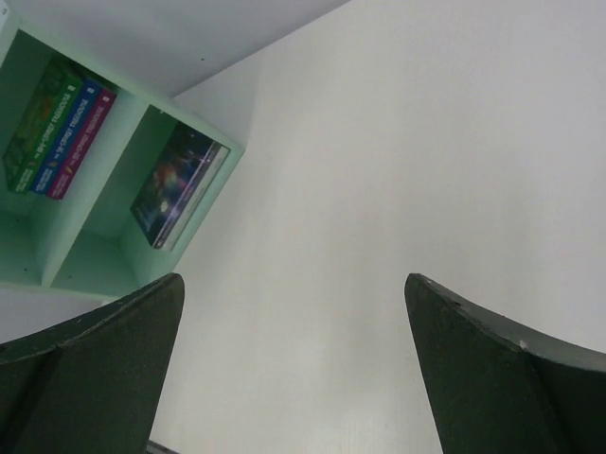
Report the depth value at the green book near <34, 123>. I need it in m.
Maybe 0.560 meters.
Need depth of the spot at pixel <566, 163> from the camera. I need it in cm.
33.6 centimeters or so.
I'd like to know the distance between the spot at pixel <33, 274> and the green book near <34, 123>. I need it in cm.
Somewhere around 23.1 centimeters.
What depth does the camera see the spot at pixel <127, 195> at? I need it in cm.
The camera is 76.4 centimeters from the spot at pixel <127, 195>.
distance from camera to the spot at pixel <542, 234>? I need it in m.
Roughly 0.333 meters.
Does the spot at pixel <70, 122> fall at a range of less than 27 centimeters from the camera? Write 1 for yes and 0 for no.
0
